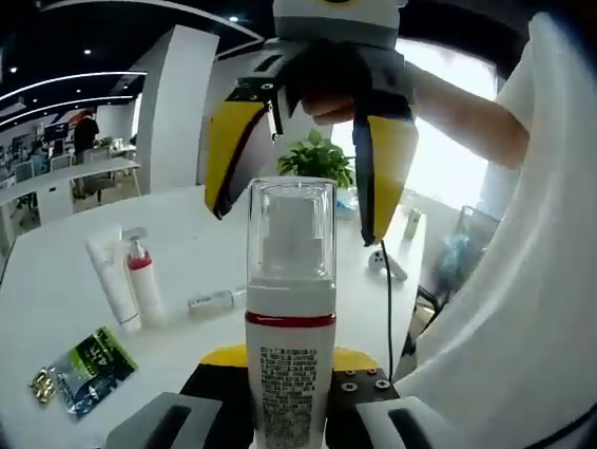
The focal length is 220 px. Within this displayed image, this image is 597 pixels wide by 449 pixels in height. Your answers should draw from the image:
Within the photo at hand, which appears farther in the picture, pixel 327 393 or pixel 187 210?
pixel 187 210

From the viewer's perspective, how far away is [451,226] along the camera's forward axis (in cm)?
169.8

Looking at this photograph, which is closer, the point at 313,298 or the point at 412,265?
the point at 313,298

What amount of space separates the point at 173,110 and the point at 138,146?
68.0 cm

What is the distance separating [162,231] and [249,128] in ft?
2.188

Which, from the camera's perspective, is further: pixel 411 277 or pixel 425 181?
pixel 425 181

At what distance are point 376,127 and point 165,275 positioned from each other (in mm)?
503

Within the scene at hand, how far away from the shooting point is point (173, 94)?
202.8cm

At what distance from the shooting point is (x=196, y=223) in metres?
0.705

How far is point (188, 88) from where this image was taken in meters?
2.138

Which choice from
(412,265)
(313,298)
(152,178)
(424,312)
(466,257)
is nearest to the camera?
(313,298)

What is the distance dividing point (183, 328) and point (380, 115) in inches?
15.51

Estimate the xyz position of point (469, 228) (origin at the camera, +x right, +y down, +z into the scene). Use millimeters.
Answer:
(1394, -1, 1422)

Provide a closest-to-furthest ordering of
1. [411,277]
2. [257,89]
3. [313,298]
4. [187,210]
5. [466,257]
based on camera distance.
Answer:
[313,298]
[257,89]
[411,277]
[187,210]
[466,257]

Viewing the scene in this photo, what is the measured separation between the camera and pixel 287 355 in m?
0.060

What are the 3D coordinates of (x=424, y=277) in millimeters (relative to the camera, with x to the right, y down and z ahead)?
(800, 317, 1221)

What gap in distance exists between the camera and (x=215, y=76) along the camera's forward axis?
2965 millimetres

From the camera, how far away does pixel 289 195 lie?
6.6 centimetres

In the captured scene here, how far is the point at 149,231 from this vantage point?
0.587 meters

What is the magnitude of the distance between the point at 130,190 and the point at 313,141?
297.0 centimetres

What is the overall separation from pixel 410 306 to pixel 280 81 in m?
0.551

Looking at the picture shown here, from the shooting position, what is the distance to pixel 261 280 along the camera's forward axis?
0.211ft

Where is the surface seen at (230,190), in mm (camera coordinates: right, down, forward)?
(-24, -12, 77)
